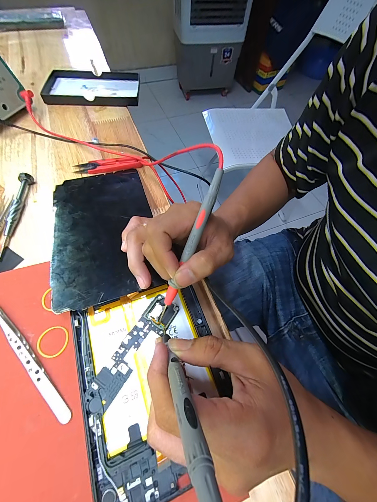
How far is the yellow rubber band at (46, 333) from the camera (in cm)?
19.3
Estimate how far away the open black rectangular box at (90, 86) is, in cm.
41.0
